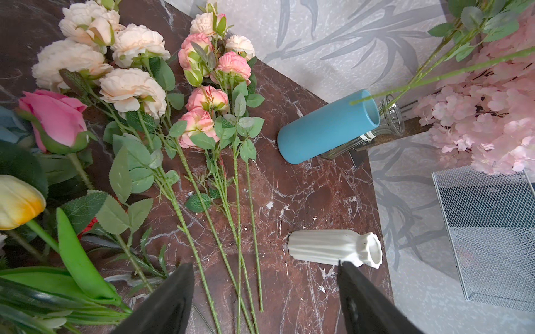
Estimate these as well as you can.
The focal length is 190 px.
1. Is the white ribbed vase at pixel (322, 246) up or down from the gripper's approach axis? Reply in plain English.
In the gripper's own frame, pointing straight at the white ribbed vase at pixel (322, 246) requires the gripper to move down.
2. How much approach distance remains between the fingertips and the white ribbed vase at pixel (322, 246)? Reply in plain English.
The remaining forward travel before the fingers are even with the white ribbed vase at pixel (322, 246) is 0.191 m.
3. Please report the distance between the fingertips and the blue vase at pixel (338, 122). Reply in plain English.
The blue vase at pixel (338, 122) sits 0.322 m from the gripper's fingertips.
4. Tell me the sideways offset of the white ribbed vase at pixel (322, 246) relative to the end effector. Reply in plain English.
Taken left-right from the claw, the white ribbed vase at pixel (322, 246) is located 0.107 m to the right.
